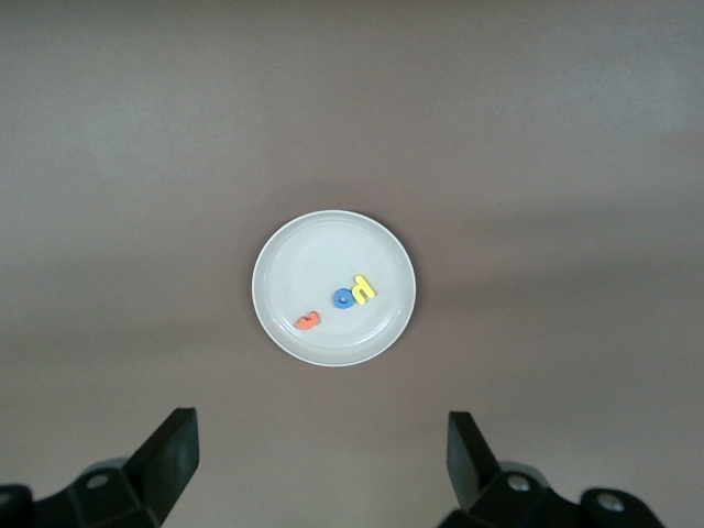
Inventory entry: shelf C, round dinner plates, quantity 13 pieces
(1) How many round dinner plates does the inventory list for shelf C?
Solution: The inventory lists 13 pieces.
(2) Could you tell me the width of the beige plate @ (285, 319)? Spell it out.
Solution: twenty centimetres
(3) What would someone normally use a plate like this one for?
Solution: A plate is normally used for serving or eating food.
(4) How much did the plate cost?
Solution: I can't tell the plate's price from a photo.
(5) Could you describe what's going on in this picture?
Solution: A round, pale plate sits on a plain grey-beige surface, with three small colourful pieces on it that look like toy letters: one yellow, one blue and one orange. Two dark gripper fingers reach in from the bottom corners of the view. Nothing else is on the surface.
